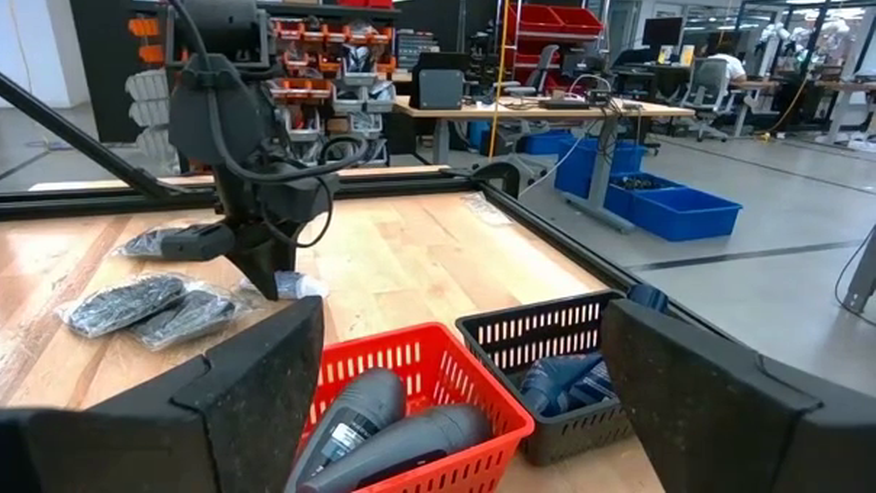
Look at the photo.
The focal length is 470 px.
### I need the distance from the fingertips to the red basket @ [445, 377]. [inches]
8.7 inches

